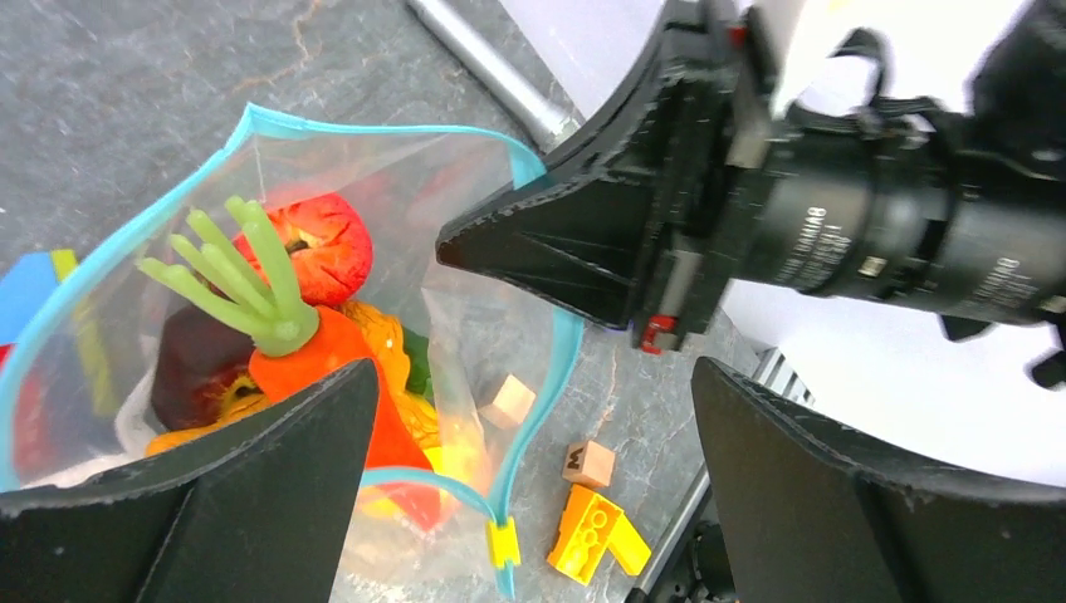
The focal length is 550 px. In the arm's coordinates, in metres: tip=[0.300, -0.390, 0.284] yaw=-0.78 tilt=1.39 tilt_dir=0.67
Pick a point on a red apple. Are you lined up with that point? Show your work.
Red apple: pixel (319, 226)
Spot straight below the gripper: (314, 491)
Error right in the picture ≈ -0.046 m
Error up in the picture ≈ 0.102 m
Picture right, in the arm's axes = (cos(yaw), sin(yaw)) = (cos(-0.78), sin(-0.78)) = (0.711, -0.703)
Picture up, in the arm's axes = (-sin(yaw), cos(yaw)) = (0.703, 0.711)
Move = error right × picture right + error up × picture up = -0.046 × (0.711, -0.703) + 0.102 × (0.703, 0.711) = (0.039, 0.105) m
New position = tip + move = (0.300, -0.390) + (0.039, 0.105) = (0.339, -0.285) m
Length of the move = √(0.039² + 0.105²) = 0.112 m
Lined up (within 0.02 m)? 0.112 ≥ 0.02, so no
